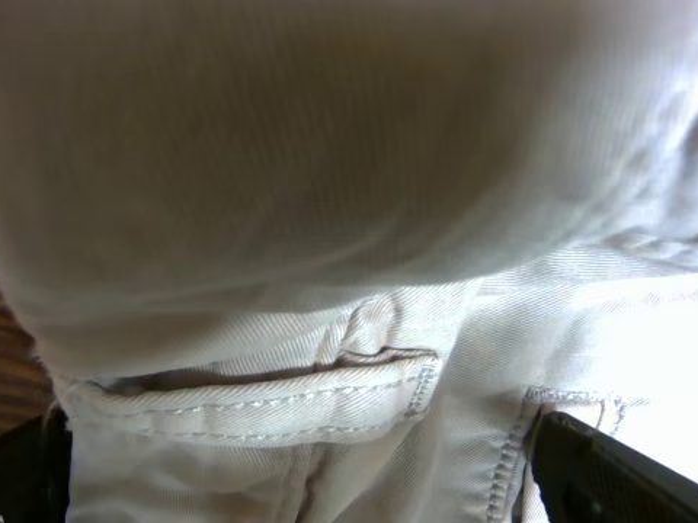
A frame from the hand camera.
Query: So how far away from us is the spot at (42, 499) in this picture? A rough figure will do.
Result: 8 centimeters.
Query: Work out how far the spot at (230, 305) is from the camera's viewpoint. A rough figure will do.
Result: 9 centimeters.
Query: Tell me the distance between the camera and the spot at (499, 417). A rough figure will do.
Result: 10 centimeters.
Query: So how far away from us is the spot at (374, 467) in this picture? A rough figure will do.
Result: 10 centimeters.
Query: If I drew a straight line from the spot at (448, 416) to the spot at (42, 499), how long would it be? A rough figure will do.
Result: 8 centimeters.
